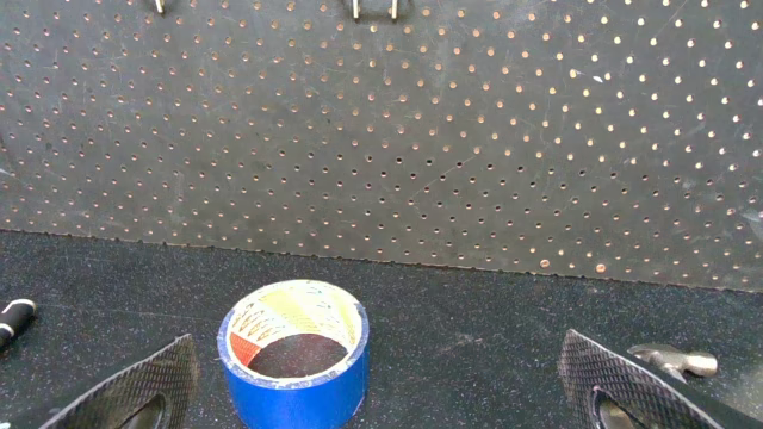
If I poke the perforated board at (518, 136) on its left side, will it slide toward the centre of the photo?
no
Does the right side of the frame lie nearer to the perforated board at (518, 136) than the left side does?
yes
